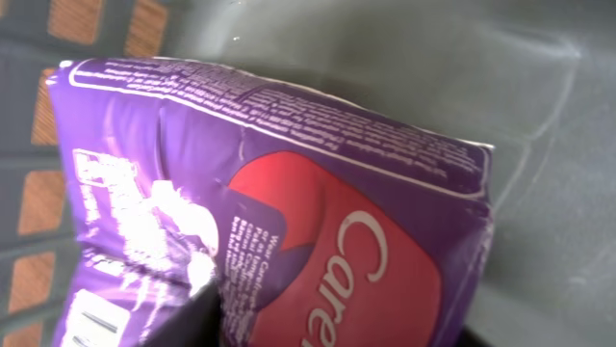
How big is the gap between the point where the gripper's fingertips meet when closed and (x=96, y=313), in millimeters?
68

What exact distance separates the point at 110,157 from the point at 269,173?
0.048 m

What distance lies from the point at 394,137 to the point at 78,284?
10.9 cm

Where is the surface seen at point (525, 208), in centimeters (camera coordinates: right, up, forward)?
(6.5, -1.0, 9.3)

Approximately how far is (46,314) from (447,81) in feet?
0.599

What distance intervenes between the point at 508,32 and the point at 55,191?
6.29 inches

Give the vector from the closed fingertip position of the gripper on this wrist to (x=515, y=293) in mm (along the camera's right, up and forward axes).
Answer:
(66, -4, 2)

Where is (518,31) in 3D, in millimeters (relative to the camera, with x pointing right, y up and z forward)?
(60, 41, 88)

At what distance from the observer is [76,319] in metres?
0.102

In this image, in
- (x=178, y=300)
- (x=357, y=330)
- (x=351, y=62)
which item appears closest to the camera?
(x=357, y=330)

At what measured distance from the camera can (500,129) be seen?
94 millimetres

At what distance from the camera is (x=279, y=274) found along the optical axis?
61mm

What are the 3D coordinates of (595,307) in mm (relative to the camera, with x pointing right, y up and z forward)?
(82, -38, 89)

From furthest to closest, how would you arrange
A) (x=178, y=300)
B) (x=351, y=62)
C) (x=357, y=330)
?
(x=351, y=62)
(x=178, y=300)
(x=357, y=330)

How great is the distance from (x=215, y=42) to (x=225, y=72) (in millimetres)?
57

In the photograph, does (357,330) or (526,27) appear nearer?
(357,330)

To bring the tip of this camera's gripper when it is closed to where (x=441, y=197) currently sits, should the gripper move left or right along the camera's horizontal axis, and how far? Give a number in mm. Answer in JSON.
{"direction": "right", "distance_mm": 24}

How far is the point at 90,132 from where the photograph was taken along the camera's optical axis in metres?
0.081

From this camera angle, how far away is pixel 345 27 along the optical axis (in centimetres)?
10.9

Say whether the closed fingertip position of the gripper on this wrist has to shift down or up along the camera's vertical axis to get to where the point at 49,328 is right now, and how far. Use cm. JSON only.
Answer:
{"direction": "down", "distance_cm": 3.4}

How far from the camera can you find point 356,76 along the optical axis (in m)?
0.109

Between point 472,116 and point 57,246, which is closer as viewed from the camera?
point 472,116

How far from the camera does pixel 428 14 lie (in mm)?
98

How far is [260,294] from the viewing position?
6.3 cm

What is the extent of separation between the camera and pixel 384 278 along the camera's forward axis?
0.055 m

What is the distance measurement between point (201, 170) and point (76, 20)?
7.2 cm

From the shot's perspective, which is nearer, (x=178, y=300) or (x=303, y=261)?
(x=303, y=261)
